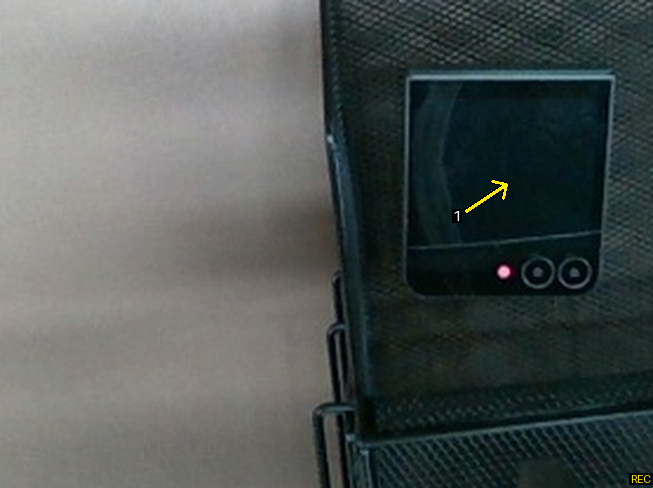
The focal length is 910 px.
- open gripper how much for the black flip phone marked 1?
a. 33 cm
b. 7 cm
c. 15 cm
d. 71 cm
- b
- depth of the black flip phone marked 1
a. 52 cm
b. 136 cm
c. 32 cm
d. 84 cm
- c
